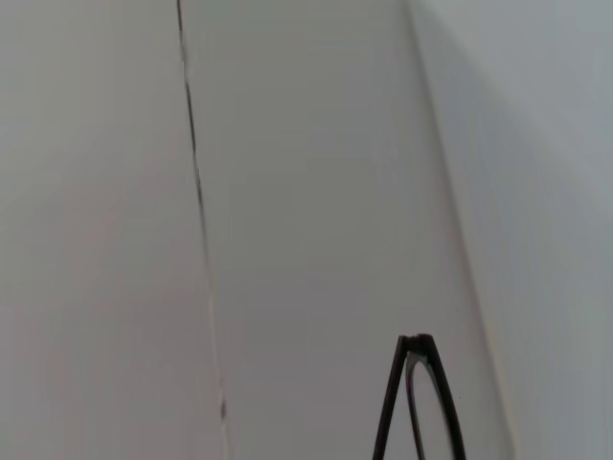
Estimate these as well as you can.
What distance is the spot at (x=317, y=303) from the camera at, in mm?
676
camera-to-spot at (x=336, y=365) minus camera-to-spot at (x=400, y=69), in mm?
-118
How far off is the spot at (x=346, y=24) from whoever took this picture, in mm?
782
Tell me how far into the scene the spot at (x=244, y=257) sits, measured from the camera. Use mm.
674
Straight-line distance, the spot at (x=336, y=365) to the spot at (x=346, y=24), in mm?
448
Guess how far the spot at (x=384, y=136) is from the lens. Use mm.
750
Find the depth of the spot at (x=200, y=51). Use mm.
732
